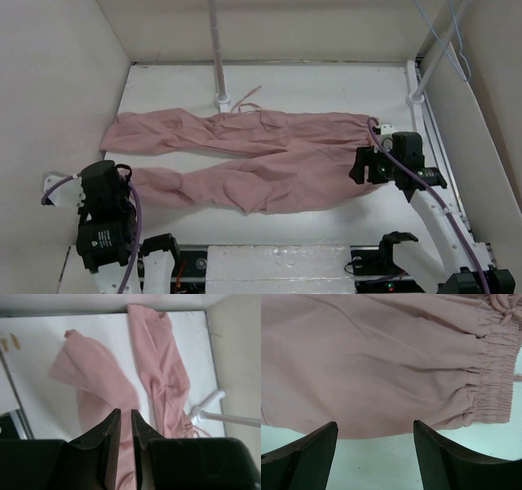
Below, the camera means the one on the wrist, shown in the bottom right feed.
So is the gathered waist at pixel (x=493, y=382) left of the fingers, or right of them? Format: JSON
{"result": "right"}

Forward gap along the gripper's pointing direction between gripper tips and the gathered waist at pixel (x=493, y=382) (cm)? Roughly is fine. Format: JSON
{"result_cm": 6}

